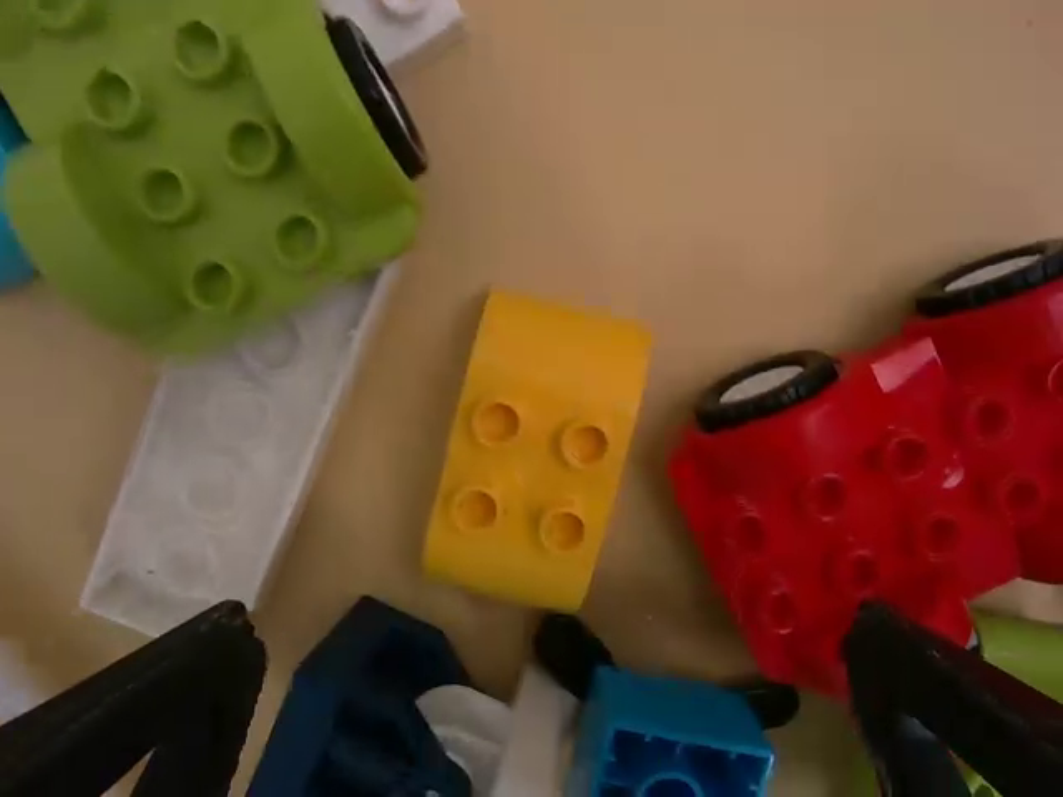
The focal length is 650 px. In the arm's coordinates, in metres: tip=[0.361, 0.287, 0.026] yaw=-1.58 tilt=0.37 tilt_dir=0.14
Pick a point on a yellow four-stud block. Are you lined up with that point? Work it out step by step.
Yellow four-stud block: pixel (540, 450)
Going straight down, the gripper lands at: (556, 575)
Gap right in the image: about -0.002 m
Gap up in the image: about 0.024 m
Image right, in the arm's axes = (cos(yaw), sin(yaw)) = (cos(-1.58), sin(-1.58)) = (-0.009, -1.000)
Image up, in the arm's axes = (-sin(yaw), cos(yaw)) = (1.000, -0.009)
Move = gap right * image right + gap up * image up = -0.002 * (-0.009, -1.000) + 0.024 * (1.000, -0.009) = (0.024, 0.002) m
New position = tip + move = (0.361, 0.287) + (0.024, 0.002) = (0.385, 0.289) m
Length of the move = sqrt(0.024^2 + 0.002^2) = 0.024 m
Lined up (within 0.02 m)? 0.024 >= 0.02, so no
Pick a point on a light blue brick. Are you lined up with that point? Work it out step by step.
Light blue brick: pixel (673, 738)
Going straight down, the gripper lands at: (556, 575)
Gap right in the image: about 0.021 m
Gap up in the image: about -0.026 m
Image right, in the arm's axes = (cos(yaw), sin(yaw)) = (cos(-1.58), sin(-1.58)) = (-0.009, -1.000)
Image up, in the arm's axes = (-sin(yaw), cos(yaw)) = (1.000, -0.009)
Move = gap right * image right + gap up * image up = 0.021 * (-0.009, -1.000) + (-0.026) * (1.000, -0.009) = (-0.026, -0.021) m
New position = tip + move = (0.361, 0.287) + (-0.026, -0.021) = (0.335, 0.266) m
Length of the move = sqrt((-0.026)^2 + (-0.021)^2) = 0.033 m
Lined up (within 0.02 m)? 0.033 >= 0.02, so no
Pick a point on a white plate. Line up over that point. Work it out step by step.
White plate: pixel (235, 450)
Going straight down, the gripper lands at: (556, 575)
Gap right in the image: about -0.063 m
Gap up in the image: about 0.022 m
Image right, in the arm's axes = (cos(yaw), sin(yaw)) = (cos(-1.58), sin(-1.58)) = (-0.009, -1.000)
Image up, in the arm's axes = (-sin(yaw), cos(yaw)) = (1.000, -0.009)
Move = gap right * image right + gap up * image up = -0.063 * (-0.009, -1.000) + 0.022 * (1.000, -0.009) = (0.023, 0.063) m
New position = tip + move = (0.361, 0.287) + (0.023, 0.063) = (0.384, 0.350) m
Length of the move = sqrt(0.023^2 + 0.063^2) = 0.067 m
Lined up before the move (within 0.02 m)? 0.067 >= 0.02, so no
